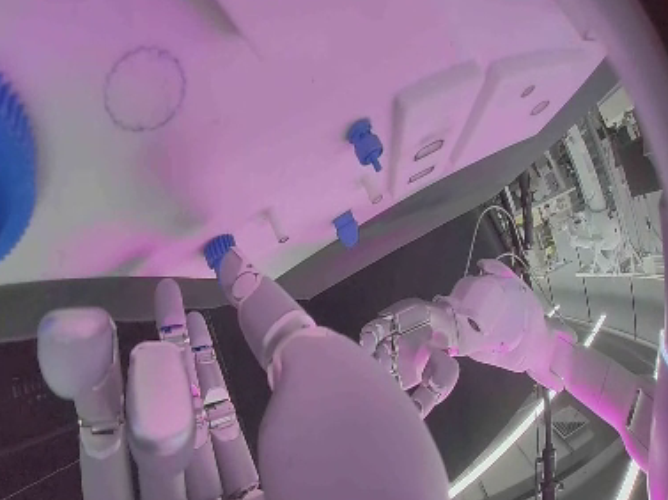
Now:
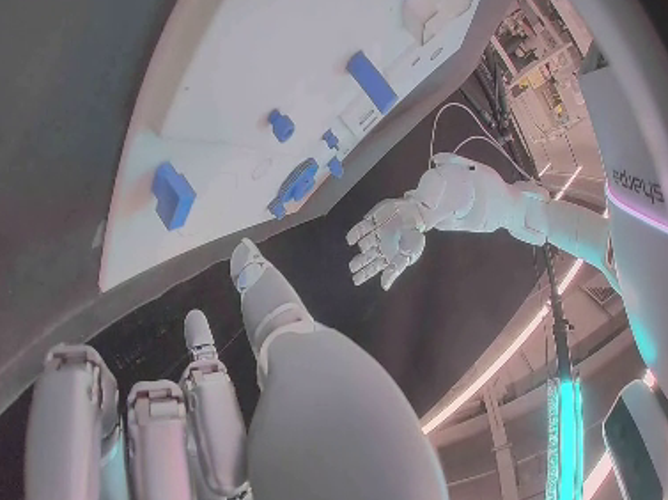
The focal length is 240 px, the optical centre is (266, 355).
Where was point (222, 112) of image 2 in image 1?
moved
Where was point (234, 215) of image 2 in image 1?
[119, 229]
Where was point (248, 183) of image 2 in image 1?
[136, 131]
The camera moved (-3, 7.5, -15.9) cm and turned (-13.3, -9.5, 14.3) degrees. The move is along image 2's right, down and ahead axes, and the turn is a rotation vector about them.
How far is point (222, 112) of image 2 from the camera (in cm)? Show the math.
In image 1: it moved, so can't triangulate
Depth by eye ≈ 9.6 cm
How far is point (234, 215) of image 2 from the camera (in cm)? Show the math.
In image 1: (119, 229)
Lens distortion: too large to triangulate
Depth by eye ≈ 25.4 cm
